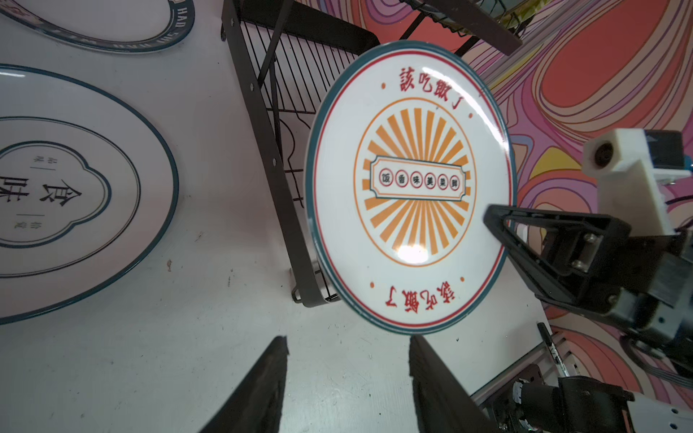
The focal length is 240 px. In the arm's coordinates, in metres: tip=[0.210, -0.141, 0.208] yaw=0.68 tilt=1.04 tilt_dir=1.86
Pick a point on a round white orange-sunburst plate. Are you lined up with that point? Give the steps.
Round white orange-sunburst plate: pixel (410, 164)
Going straight down, the gripper lands at: (238, 346)
Gap right in the picture: about 0.054 m
Gap up in the picture: about 0.107 m
Picture right, in the arm's axes = (cos(yaw), sin(yaw)) = (cos(0.68), sin(0.68)) = (0.778, 0.629)
Picture up, in the arm's axes = (-sin(yaw), cos(yaw)) = (-0.629, 0.778)
Move = gap right * picture right + gap up * picture up = 0.054 * (0.778, 0.629) + 0.107 * (-0.629, 0.778) = (-0.025, 0.117) m
Target = tip + move = (0.210, -0.141) + (-0.025, 0.117) = (0.185, -0.024) m
Length of the move = sqrt((-0.025)^2 + 0.117^2) = 0.120 m
Lined up (within 0.02 m)? 0.120 >= 0.02, so no
